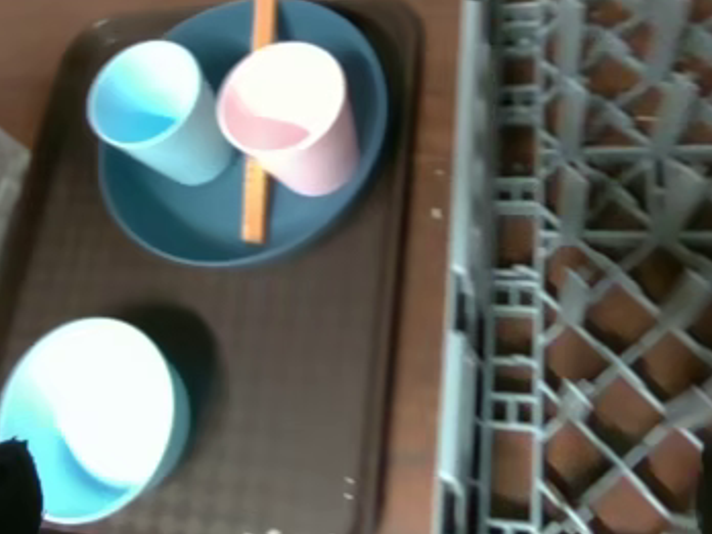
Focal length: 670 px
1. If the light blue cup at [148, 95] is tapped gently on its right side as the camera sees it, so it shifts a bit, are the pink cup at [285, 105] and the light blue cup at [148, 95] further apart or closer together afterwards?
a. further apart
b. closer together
a
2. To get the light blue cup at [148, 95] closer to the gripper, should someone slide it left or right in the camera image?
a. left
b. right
b
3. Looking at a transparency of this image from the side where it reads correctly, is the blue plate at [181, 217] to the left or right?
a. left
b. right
a
